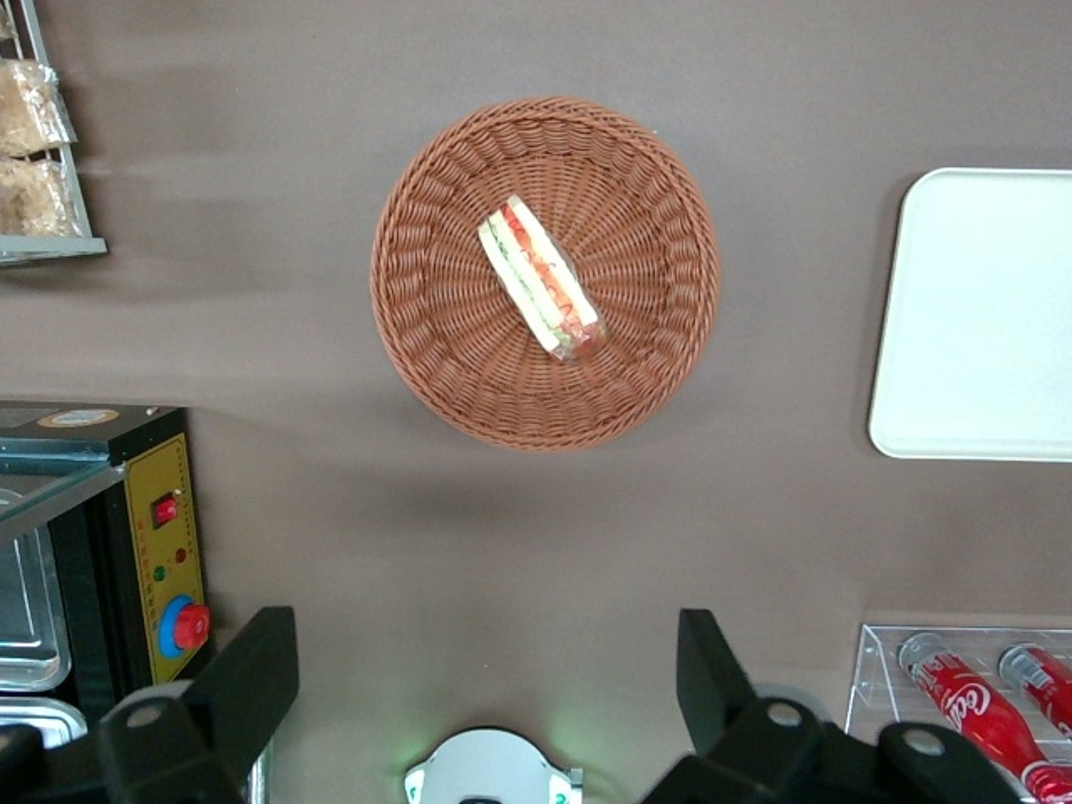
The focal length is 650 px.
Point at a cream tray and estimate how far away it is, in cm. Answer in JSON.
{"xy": [987, 319], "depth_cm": 59.7}
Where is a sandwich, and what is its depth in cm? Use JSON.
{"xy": [541, 280], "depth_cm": 50.3}
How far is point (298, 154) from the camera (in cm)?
57.6
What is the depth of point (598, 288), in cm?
58.9
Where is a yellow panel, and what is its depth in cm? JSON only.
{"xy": [161, 548], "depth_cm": 59.3}
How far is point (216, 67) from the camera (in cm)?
55.9
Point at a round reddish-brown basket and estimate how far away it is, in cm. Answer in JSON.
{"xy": [419, 344], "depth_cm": 58.6}
